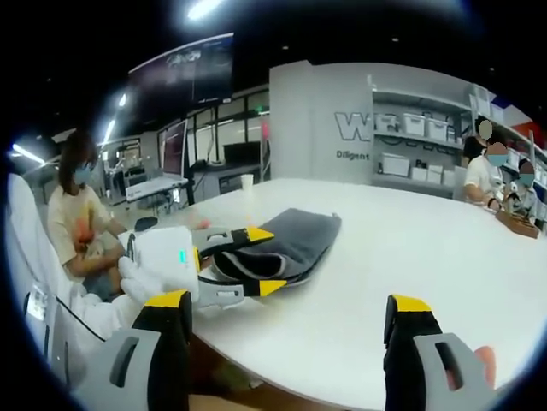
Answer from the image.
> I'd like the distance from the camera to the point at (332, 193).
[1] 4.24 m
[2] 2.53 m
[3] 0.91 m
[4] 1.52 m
3
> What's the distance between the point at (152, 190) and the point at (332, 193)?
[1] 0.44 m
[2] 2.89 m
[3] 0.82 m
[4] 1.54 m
3
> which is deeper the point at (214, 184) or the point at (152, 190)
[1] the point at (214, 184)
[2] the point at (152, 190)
1
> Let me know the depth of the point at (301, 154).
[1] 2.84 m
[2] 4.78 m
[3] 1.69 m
1
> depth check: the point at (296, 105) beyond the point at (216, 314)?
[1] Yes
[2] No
1
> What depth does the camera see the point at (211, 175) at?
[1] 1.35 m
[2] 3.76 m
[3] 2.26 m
3
